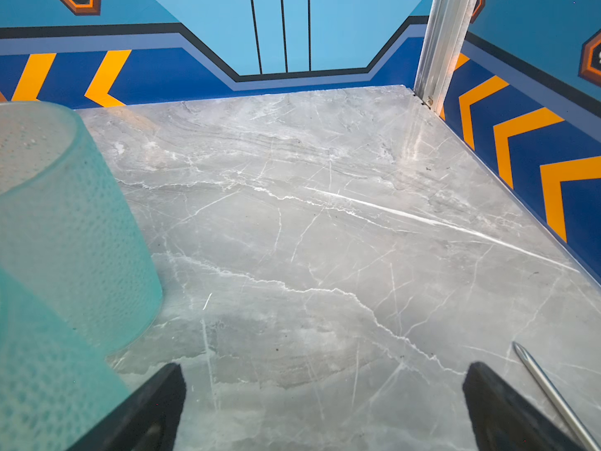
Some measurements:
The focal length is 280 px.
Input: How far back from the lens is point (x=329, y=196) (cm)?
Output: 26.0cm.
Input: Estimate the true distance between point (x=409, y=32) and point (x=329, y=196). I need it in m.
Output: 0.312m
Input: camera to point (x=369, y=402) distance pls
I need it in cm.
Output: Close to 15.3cm.
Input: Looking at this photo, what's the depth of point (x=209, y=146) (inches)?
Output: The depth is 12.6in.
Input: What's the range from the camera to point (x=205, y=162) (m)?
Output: Its depth is about 0.300m.
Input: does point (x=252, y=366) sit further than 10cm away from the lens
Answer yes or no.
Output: Yes
